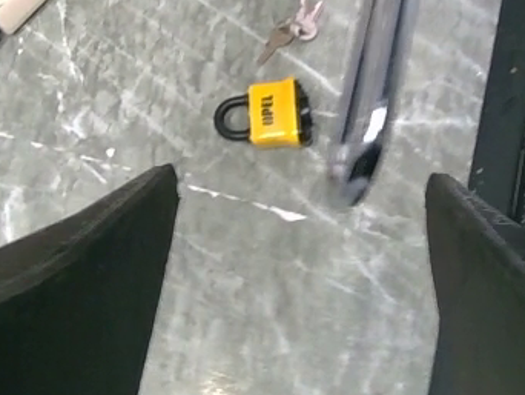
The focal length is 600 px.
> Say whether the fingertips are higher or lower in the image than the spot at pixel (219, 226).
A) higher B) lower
A)
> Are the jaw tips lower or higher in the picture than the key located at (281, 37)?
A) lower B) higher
A)
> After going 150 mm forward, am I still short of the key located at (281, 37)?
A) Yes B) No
A)
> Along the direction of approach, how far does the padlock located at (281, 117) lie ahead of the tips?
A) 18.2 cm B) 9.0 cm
A)
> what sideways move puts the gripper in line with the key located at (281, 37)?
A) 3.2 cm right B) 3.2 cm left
B)
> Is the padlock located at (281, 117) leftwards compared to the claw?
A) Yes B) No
A)
